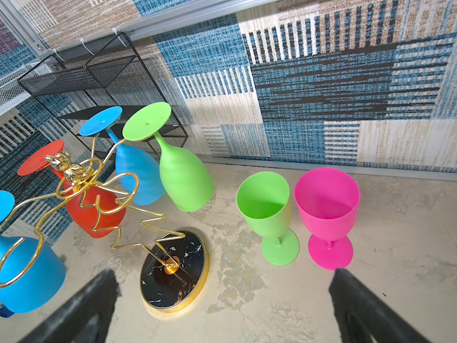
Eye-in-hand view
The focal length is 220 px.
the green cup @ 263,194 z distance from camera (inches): 15.3
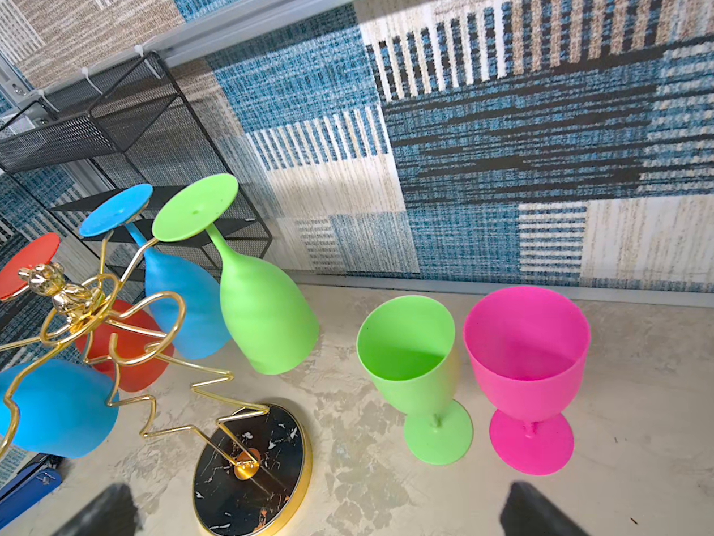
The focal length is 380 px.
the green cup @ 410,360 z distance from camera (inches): 14.9
